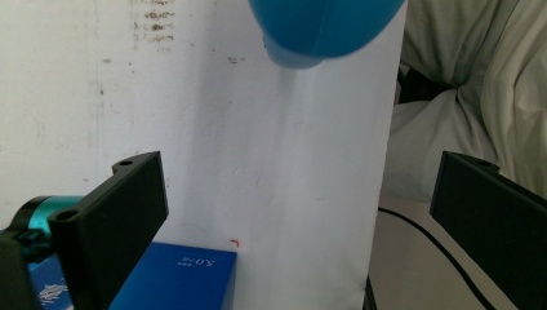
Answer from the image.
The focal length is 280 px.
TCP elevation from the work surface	17.3 centimeters
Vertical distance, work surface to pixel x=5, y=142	0.0 centimeters
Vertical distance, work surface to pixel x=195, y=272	4.5 centimeters
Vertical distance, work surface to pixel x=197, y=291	7.0 centimeters
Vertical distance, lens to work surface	28.4 centimeters
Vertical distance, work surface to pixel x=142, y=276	5.9 centimeters
